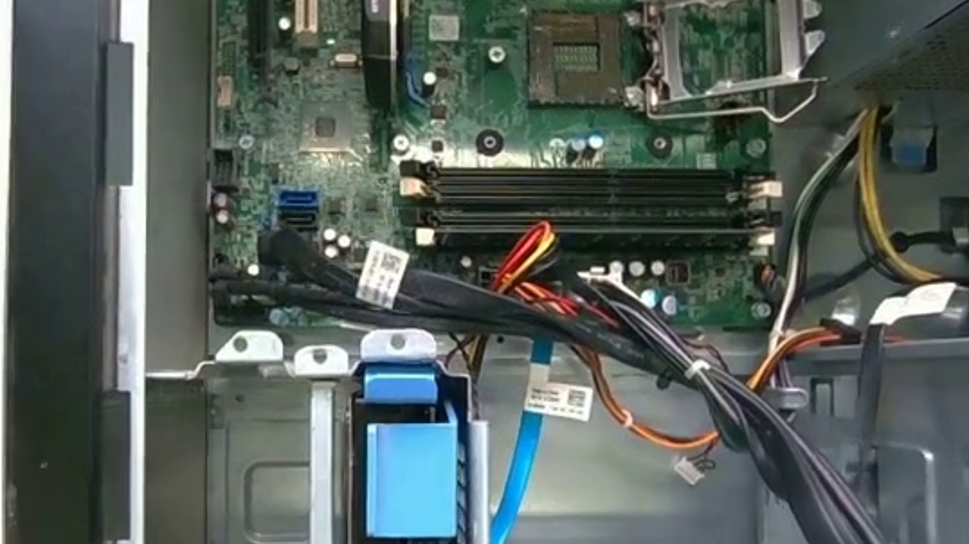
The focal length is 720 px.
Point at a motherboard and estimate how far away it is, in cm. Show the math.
Pixel: (431, 71)
Edges: (213, 117), (766, 117)
Span in pixels = 766 − 213 = 553 px
True span ≈ 24.0 cm
Depth = focal length × true span ÷ span in pixels = 720 × 24.0 ÷ 553 = 31.2 cm
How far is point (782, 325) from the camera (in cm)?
29.7
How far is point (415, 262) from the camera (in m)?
0.306
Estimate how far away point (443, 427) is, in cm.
16.6
